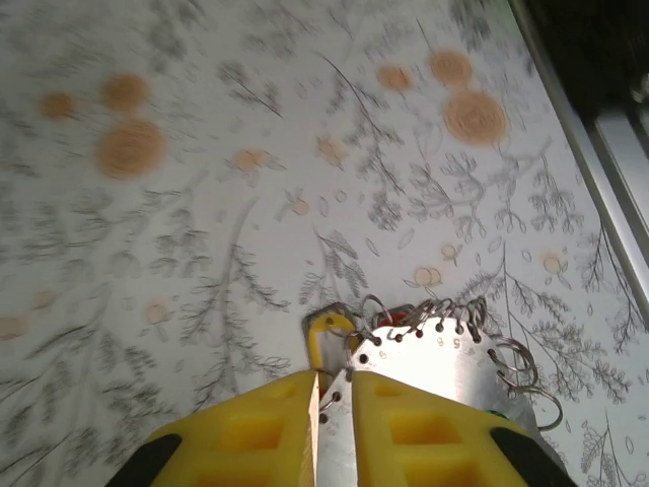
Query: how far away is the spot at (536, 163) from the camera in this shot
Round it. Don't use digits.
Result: twenty-three centimetres
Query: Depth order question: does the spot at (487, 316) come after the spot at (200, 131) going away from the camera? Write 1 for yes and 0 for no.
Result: 0
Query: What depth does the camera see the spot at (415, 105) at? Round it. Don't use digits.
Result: twenty-four centimetres
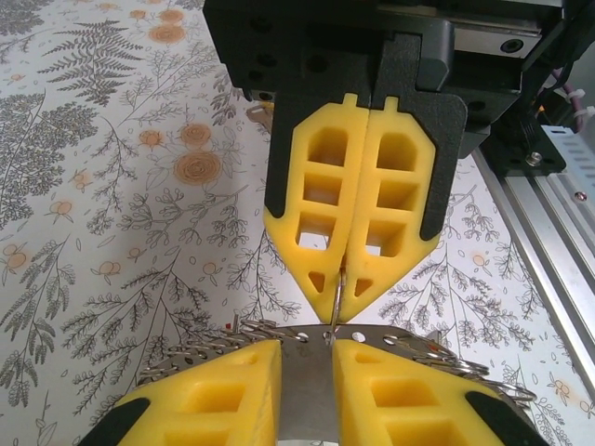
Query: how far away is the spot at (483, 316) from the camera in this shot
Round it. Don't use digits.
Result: twenty-five centimetres
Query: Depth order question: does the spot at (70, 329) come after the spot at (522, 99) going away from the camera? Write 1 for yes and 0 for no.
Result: 0
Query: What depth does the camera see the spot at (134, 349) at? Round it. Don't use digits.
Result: twenty-two centimetres
